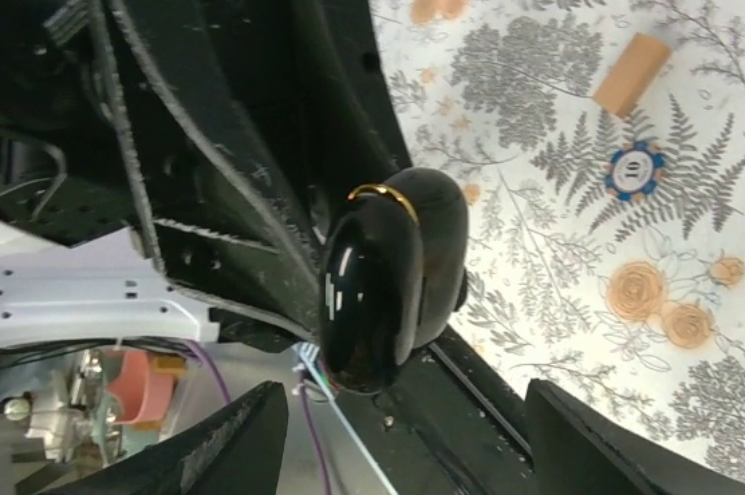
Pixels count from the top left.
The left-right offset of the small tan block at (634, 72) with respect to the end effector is 150 millimeters to the right.
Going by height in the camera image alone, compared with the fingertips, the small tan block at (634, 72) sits higher.
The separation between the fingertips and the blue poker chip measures 307 millimeters.
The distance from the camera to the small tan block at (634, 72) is 382 millimeters.
